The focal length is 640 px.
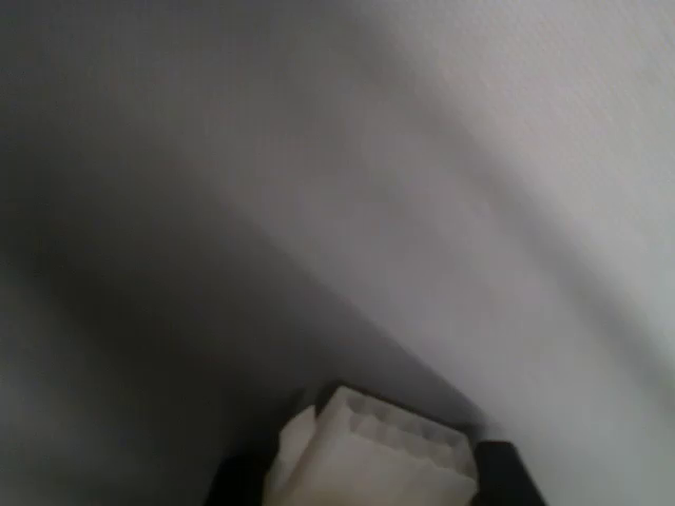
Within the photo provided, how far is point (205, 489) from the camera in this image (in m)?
0.120

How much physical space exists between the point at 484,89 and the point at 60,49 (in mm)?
56

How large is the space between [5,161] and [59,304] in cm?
2.3

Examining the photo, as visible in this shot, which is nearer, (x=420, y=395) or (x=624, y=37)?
(x=624, y=37)

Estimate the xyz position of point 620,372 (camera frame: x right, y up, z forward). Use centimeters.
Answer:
(5.0, -2.1, 11.5)

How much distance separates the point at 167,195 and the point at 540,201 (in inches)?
2.20

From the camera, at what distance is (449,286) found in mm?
104

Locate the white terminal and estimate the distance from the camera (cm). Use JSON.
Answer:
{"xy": [370, 459], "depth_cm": 11.1}

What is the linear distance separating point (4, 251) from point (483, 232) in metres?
0.071

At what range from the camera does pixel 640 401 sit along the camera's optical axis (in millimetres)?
118

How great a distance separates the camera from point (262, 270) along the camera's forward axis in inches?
3.91

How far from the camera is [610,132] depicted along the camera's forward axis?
94mm

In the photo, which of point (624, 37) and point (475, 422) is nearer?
point (624, 37)

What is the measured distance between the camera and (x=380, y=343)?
108 mm

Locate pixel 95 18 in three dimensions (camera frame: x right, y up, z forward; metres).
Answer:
(-0.031, 0.030, 0.081)

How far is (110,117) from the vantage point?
8.7cm

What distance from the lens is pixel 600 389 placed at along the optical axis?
0.116 meters
